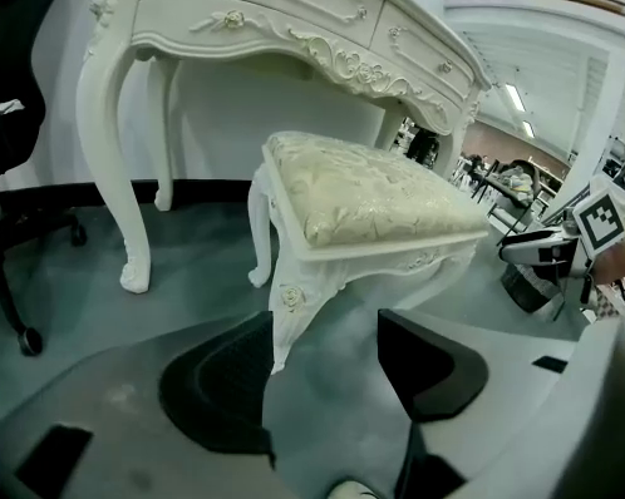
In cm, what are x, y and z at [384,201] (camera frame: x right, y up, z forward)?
(6.7, 4.4, 16.6)

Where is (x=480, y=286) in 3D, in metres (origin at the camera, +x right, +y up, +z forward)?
(0.911, -0.236, 0.832)

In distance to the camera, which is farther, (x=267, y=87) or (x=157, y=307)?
(x=267, y=87)

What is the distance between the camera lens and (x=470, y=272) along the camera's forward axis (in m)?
0.906

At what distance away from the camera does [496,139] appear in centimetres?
382.3

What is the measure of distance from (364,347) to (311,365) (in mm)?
149

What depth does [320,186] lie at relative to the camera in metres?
0.160

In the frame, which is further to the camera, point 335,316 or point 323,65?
point 335,316

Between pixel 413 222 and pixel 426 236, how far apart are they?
0.097ft

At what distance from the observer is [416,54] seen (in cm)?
24.7

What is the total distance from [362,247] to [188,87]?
745 mm

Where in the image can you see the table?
[259, 13]

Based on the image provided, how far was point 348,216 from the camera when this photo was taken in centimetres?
14.6

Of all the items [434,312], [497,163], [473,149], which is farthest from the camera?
[473,149]

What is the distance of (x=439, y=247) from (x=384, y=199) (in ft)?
0.401

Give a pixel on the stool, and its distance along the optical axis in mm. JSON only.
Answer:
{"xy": [360, 201], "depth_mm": 156}

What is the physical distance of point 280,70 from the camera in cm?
46.3

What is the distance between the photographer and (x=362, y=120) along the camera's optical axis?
72.4cm

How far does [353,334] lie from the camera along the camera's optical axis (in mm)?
504
